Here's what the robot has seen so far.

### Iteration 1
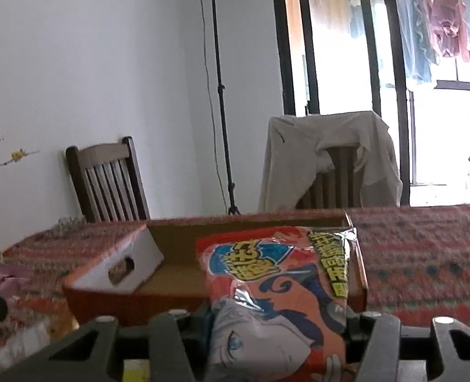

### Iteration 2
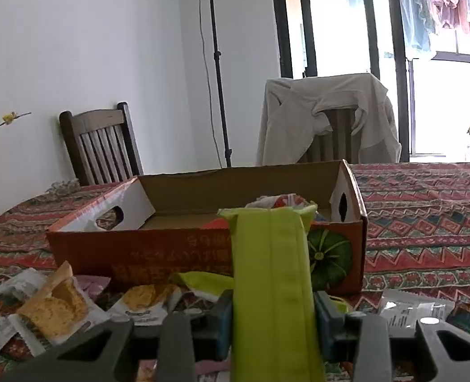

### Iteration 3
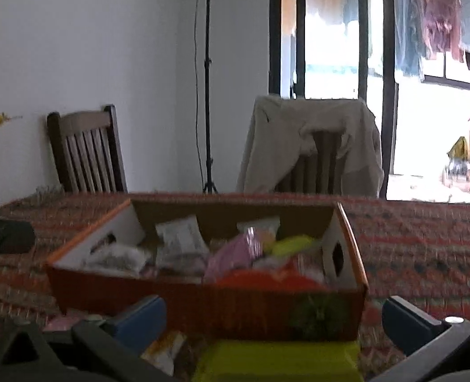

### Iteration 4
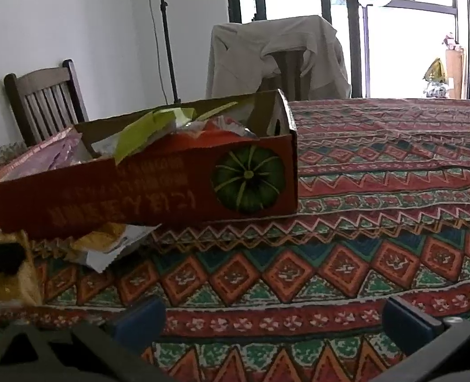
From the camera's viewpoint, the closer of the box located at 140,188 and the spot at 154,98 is the box located at 140,188.
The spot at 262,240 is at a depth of 0.25 m.
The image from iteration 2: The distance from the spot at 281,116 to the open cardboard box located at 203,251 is 1.06 m.
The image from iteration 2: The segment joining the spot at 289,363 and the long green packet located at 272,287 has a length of 0.03 m.
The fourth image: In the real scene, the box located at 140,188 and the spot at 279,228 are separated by 0.12 m, point to point.
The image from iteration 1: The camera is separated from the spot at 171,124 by 1.82 m.
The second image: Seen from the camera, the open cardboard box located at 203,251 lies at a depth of 0.28 m.
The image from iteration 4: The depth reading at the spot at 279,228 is 0.26 m.
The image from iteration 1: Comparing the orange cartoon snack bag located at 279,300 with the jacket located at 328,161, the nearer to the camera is the orange cartoon snack bag.
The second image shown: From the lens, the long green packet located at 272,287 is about 0.12 m away.
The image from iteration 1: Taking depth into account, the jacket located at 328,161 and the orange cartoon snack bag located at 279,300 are 1.19 m apart.
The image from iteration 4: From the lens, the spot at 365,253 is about 0.21 m away.
